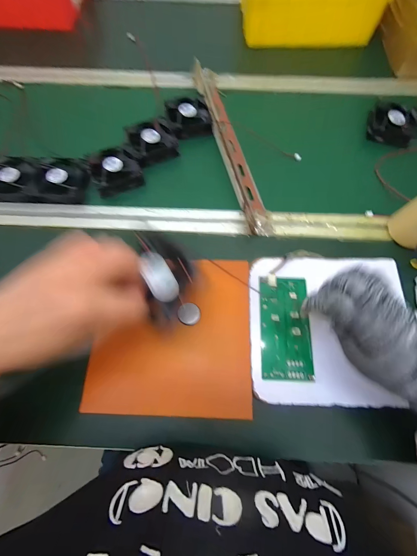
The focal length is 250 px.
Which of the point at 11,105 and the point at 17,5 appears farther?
the point at 17,5

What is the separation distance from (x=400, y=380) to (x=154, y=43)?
898 mm

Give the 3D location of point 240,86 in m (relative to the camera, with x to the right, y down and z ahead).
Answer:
(0.066, -0.401, 0.520)

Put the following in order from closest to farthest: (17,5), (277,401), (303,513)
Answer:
(303,513) → (277,401) → (17,5)

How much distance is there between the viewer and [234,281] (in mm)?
347

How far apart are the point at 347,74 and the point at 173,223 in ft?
1.939

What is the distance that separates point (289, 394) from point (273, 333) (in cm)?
7.4

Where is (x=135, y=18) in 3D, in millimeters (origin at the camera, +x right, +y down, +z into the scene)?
(-188, -672, 640)

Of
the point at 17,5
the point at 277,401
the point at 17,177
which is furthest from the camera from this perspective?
the point at 17,5

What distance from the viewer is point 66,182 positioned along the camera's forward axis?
1.340 feet

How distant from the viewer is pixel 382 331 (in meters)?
0.205

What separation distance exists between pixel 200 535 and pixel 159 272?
21.1 cm

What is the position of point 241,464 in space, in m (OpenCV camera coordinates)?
(0.032, 0.183, 0.243)

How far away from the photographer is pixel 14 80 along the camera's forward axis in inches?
19.96

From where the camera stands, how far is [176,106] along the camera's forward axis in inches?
18.08

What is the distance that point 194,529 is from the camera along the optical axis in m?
0.186

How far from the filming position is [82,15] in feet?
1.940

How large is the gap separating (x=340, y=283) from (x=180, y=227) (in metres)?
0.247

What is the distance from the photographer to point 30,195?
408 mm

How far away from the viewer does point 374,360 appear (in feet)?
0.699

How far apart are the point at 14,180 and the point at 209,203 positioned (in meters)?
0.347

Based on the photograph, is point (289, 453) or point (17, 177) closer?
point (289, 453)
